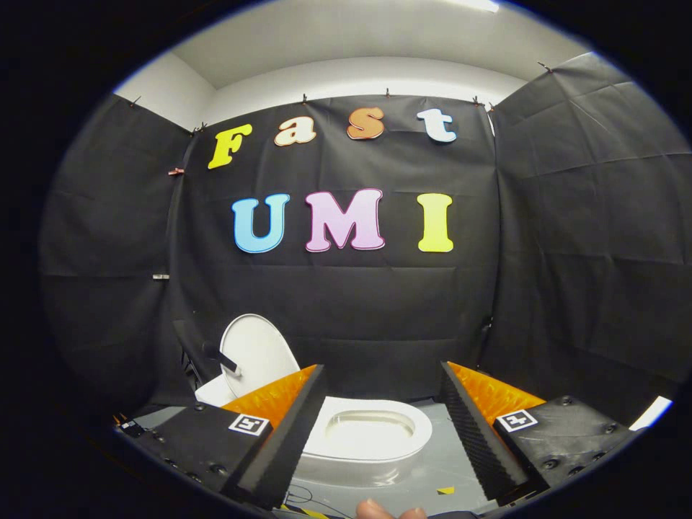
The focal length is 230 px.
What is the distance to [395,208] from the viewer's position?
1037 mm

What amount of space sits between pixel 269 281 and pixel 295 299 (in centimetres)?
17.5

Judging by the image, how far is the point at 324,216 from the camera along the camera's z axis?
1090 mm

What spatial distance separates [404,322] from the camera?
1.04 m

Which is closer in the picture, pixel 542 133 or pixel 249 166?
pixel 542 133

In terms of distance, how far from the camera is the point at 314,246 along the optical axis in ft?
3.60

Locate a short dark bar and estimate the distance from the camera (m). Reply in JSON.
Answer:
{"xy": [220, 359], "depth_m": 0.430}

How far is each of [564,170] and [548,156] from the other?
11.7 centimetres

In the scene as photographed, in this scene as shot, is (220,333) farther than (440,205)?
Yes

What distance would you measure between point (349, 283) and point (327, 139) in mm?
878

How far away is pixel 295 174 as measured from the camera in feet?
3.67

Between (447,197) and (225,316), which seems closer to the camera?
(447,197)

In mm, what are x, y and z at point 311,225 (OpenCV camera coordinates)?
(-167, -183, 1099)

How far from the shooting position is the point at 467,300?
0.99m

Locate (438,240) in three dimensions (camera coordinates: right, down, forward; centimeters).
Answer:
(42.2, -10.3, 100.5)

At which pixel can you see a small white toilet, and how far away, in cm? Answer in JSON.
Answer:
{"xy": [367, 432], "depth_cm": 60.1}

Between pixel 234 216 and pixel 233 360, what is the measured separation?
93.8 centimetres

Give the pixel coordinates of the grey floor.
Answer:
(446, 460)

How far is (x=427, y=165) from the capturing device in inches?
39.88

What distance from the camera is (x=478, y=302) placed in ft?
3.23
